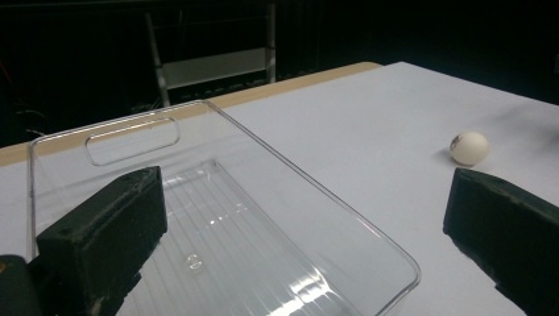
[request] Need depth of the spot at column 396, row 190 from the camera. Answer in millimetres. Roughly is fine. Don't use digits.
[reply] Three hundred eighteen millimetres
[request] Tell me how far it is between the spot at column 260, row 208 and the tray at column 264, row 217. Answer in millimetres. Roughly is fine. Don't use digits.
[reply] Thirteen millimetres
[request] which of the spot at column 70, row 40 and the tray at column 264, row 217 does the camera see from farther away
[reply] The spot at column 70, row 40
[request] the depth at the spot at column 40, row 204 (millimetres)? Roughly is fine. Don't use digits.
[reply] One hundred ninety-six millimetres
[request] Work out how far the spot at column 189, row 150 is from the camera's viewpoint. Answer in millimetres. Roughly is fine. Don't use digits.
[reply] Three hundred seventy millimetres
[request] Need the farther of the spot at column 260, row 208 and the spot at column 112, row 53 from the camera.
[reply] The spot at column 112, row 53
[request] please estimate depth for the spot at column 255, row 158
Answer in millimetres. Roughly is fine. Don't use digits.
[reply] Two hundred sixty-eight millimetres
